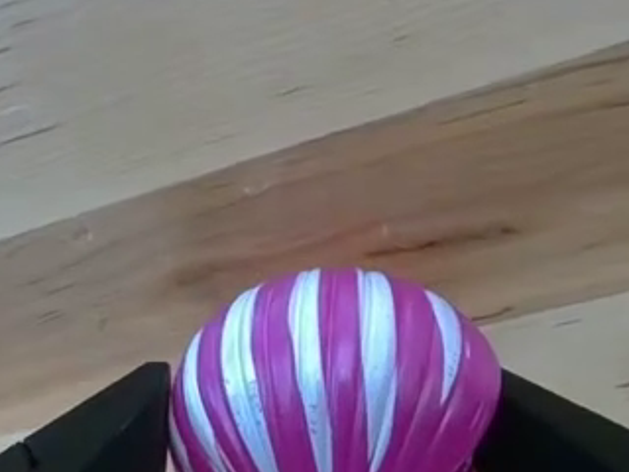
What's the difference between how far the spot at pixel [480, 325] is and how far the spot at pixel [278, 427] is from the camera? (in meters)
Around 0.040 m deeper.
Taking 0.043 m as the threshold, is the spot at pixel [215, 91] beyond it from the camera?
yes
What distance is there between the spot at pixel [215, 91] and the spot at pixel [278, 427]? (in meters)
I get 0.052 m.
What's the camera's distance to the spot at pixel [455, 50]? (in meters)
About 0.096 m.
